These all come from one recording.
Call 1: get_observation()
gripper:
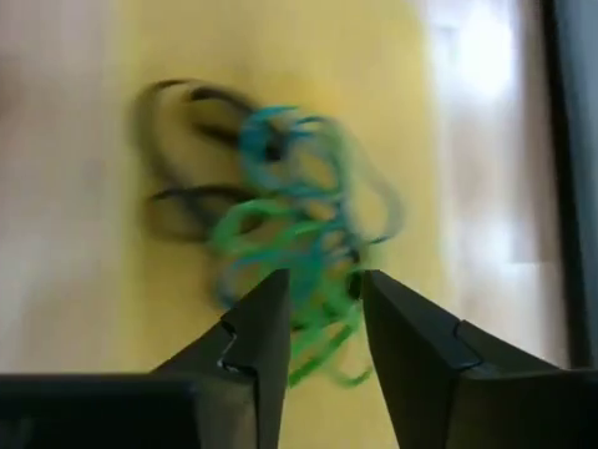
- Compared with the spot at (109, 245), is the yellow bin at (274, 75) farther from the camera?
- yes
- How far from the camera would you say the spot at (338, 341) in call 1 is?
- approx. 8.0 in
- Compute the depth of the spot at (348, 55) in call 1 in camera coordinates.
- approx. 9.4 in
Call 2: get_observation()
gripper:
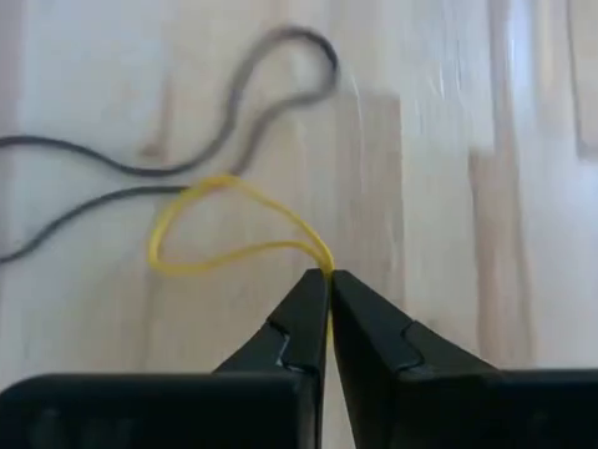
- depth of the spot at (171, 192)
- approx. 5.4 in
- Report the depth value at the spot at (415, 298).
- approx. 6.0 in
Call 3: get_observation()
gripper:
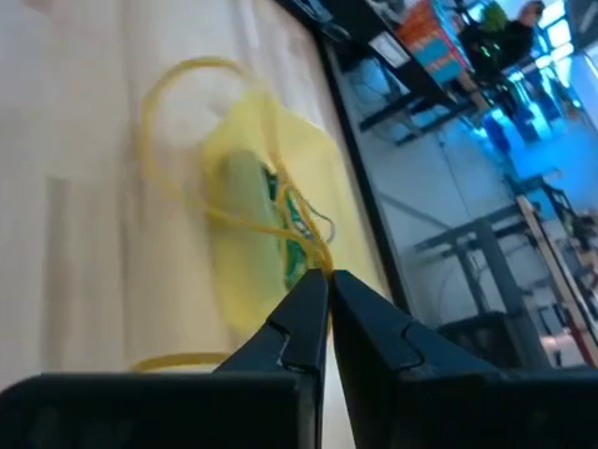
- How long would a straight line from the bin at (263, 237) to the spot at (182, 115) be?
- approx. 5.8 in
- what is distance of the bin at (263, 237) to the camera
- approx. 10.7 in
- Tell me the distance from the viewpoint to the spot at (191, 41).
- approx. 15.8 in
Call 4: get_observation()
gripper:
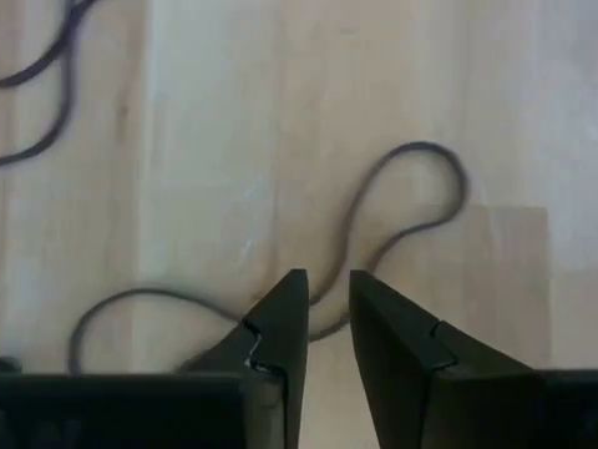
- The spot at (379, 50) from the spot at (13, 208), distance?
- approx. 5.3 in
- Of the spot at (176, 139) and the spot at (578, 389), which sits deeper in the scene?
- the spot at (176, 139)
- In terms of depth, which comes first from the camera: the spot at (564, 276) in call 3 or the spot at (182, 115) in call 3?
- the spot at (182, 115) in call 3
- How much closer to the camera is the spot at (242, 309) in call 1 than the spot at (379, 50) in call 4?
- 2.2 in
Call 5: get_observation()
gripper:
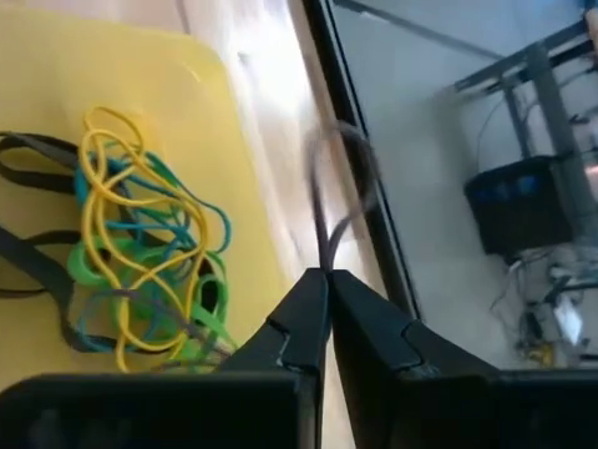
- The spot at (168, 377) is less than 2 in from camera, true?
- yes
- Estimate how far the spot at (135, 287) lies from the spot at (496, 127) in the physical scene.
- approx. 127.4 in
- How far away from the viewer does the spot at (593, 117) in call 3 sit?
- approx. 163.4 in
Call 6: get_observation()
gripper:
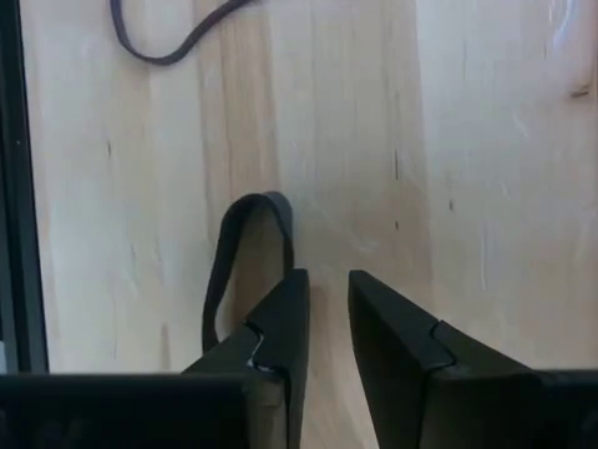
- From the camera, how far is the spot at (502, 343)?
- approx. 4.4 in
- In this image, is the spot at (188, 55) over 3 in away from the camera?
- yes
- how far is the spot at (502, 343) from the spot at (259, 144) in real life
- approx. 3.6 in
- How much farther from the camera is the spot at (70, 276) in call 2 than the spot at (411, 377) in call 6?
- 2.3 in
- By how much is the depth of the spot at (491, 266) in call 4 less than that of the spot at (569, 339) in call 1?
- 6.3 in
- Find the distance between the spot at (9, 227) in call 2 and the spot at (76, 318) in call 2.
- approx. 1.4 in
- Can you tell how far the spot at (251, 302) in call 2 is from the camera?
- approx. 5.5 in
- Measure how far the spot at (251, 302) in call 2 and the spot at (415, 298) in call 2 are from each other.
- approx. 2.4 in
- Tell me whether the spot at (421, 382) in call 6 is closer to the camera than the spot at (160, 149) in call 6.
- yes
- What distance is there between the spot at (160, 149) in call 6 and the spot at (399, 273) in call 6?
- approx. 3.5 in
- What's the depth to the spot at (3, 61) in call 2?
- approx. 5.1 in
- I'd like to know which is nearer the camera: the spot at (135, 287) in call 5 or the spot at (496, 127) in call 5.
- the spot at (135, 287) in call 5
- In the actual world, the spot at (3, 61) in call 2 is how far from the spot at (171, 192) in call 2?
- approx. 2.6 in
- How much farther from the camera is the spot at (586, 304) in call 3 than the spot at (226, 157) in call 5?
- 90.0 in
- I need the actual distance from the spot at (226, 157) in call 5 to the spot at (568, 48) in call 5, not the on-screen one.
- approx. 115.3 in
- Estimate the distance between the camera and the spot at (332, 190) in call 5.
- approx. 13.6 in
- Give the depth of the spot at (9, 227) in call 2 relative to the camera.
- approx. 4.9 in
